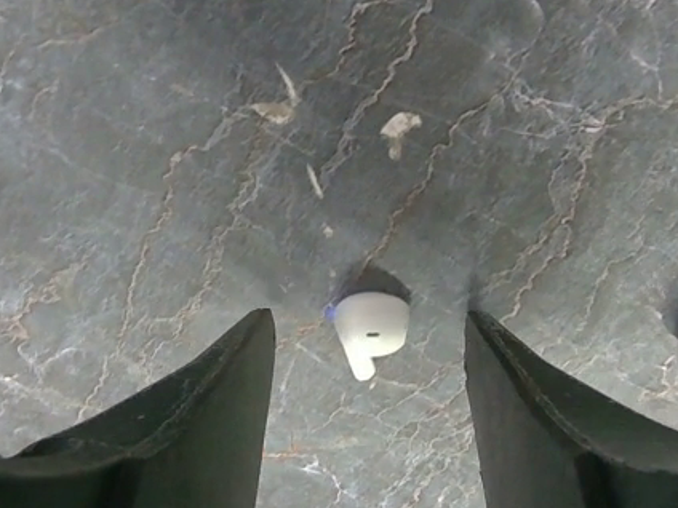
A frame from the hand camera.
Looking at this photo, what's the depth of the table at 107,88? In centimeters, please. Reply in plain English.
From the lens, the table at 107,88 is about 13.0 cm away.
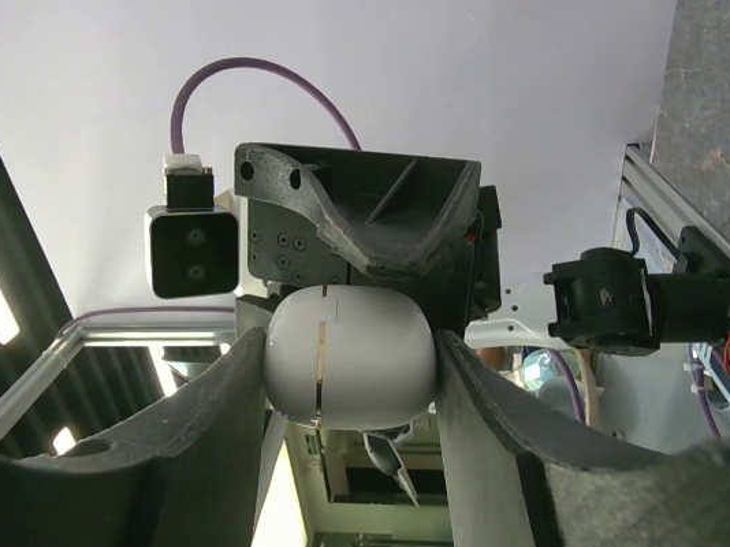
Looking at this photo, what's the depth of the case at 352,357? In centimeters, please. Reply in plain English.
From the lens, the case at 352,357 is about 13.0 cm away.
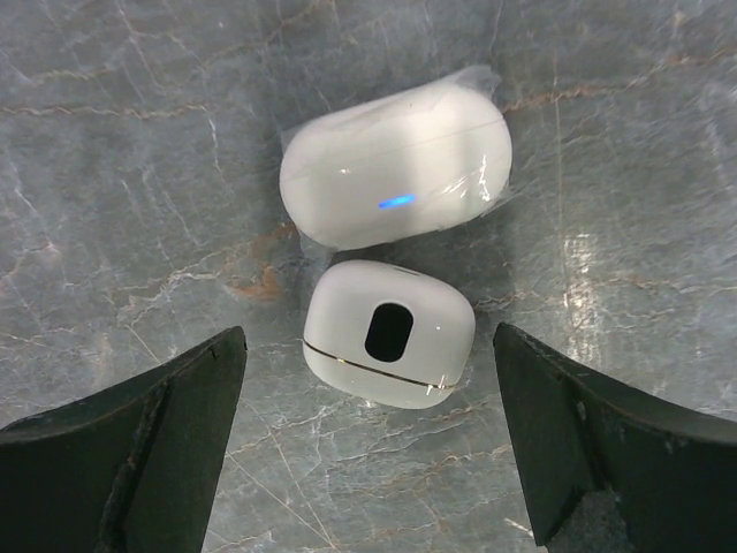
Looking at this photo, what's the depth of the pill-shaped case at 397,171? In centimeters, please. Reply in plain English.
From the lens, the pill-shaped case at 397,171 is about 12.2 cm away.
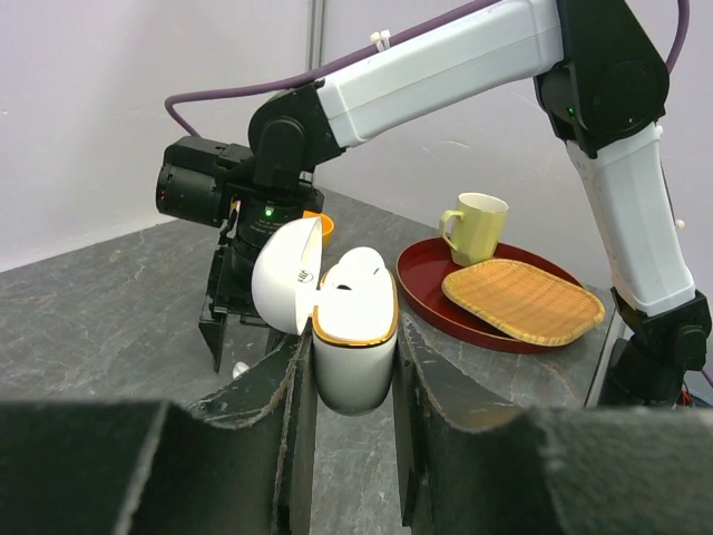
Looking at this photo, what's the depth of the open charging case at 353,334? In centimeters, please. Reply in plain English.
From the lens, the open charging case at 353,334 is about 10.6 cm away.
